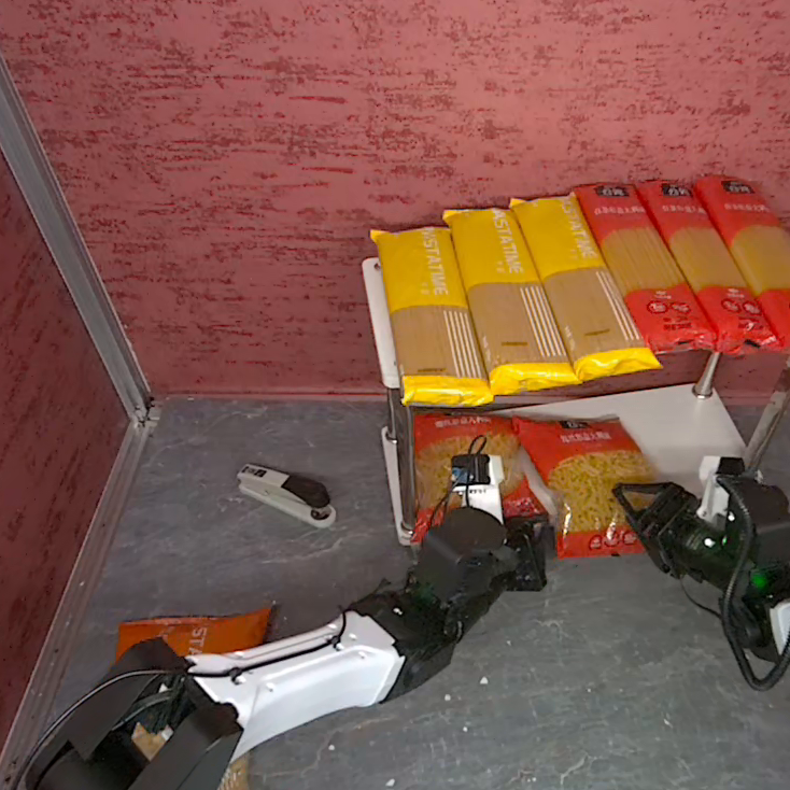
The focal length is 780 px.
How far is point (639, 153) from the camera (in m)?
0.938
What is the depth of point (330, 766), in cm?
87.6
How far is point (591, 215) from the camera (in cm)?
90.7
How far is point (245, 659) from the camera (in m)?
0.526
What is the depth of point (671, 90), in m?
0.884
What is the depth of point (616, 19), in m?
0.823
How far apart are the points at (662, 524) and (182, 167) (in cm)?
72.4
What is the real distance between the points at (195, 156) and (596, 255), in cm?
50.8
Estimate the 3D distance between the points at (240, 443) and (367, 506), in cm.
23.5
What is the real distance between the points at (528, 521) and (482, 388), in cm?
14.4
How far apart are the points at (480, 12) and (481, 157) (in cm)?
16.1
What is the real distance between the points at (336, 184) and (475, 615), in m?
0.579
